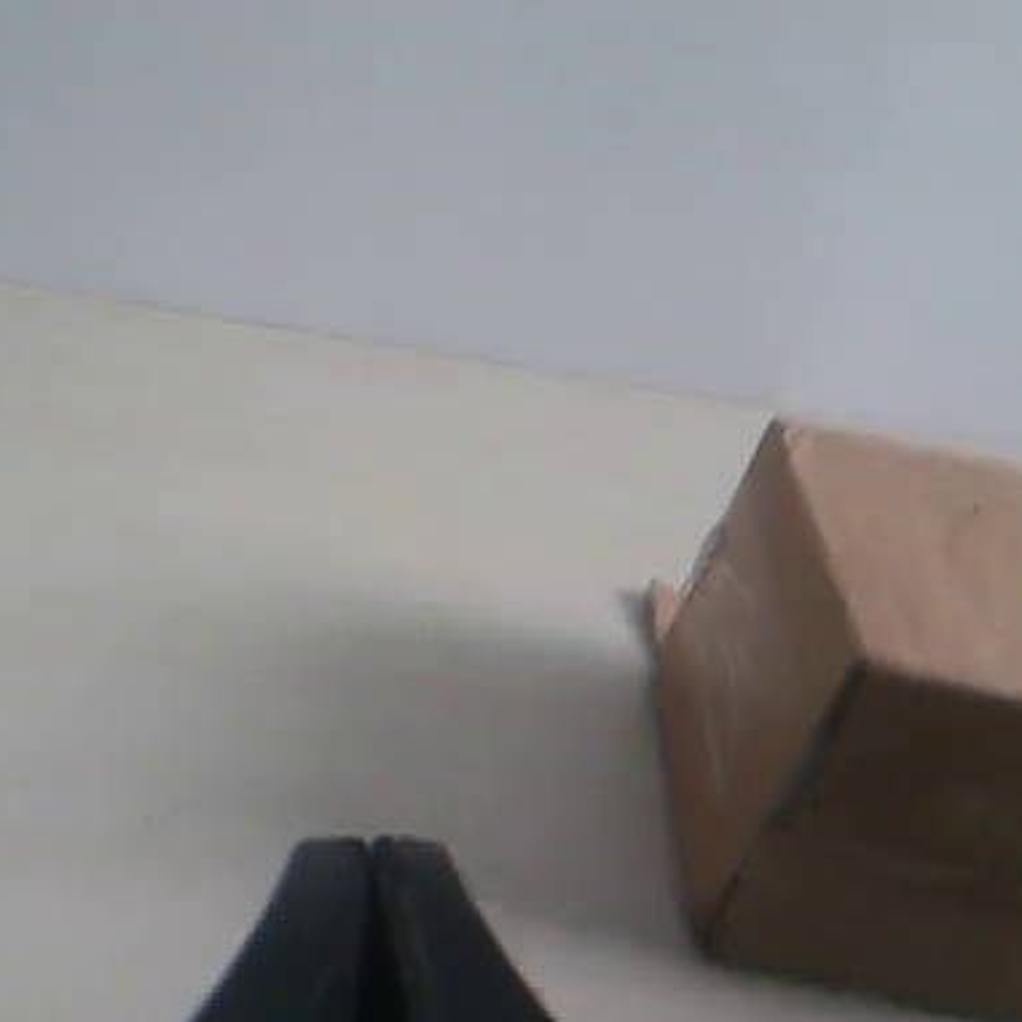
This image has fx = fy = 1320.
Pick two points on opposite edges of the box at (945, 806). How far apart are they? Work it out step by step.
Actual size ≈ 17.0 cm
Edges: (906, 1003), (1014, 467)
Size in pixels = √((1014 − 906)² + (1003 − 467)²) = 547 px
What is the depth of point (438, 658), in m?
0.466
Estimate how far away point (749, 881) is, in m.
0.356
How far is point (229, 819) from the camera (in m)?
0.382
